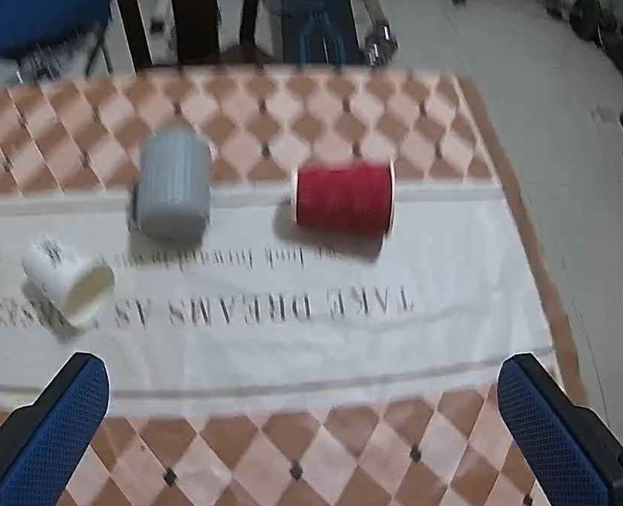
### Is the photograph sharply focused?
No, the photograph is somewhat blurry.

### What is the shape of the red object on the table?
The red object is roughly cylindrical.

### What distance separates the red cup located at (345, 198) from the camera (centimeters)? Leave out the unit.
47.6

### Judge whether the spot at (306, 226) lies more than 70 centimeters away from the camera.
no

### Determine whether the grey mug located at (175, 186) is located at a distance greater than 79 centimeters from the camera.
no

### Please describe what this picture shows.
A table with a diamond-patterned surface and a white printed runner holds a grey mug-like object, a red cylindrical object lying on its side and a small white cup tipped over, with two blue and black gripper fingers at the lower edges.

